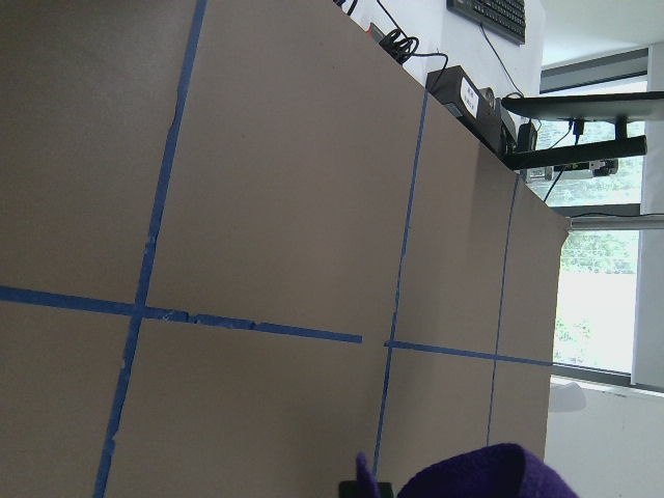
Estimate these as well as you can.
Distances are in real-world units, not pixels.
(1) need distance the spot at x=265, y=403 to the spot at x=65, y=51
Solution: approximately 0.371 m
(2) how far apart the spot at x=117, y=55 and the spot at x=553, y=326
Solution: approximately 1.250 m
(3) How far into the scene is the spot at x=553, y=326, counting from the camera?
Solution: approximately 1.304 m
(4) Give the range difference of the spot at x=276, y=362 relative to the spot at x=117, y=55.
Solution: approximately 0.138 m
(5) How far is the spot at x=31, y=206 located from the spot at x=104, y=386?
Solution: approximately 0.149 m
